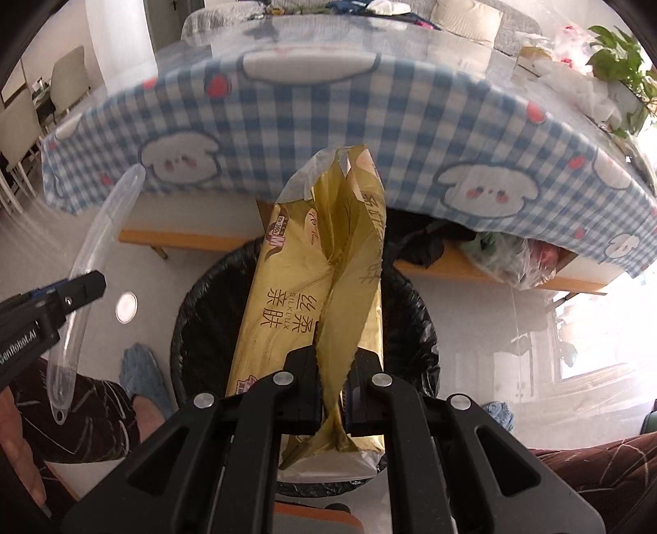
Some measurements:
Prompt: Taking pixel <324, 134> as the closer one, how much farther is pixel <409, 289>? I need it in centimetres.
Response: 6.9 cm

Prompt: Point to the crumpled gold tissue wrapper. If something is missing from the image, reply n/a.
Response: <312, 296>

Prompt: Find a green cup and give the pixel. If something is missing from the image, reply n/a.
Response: n/a

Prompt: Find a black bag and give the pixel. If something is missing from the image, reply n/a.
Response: <197, 312>

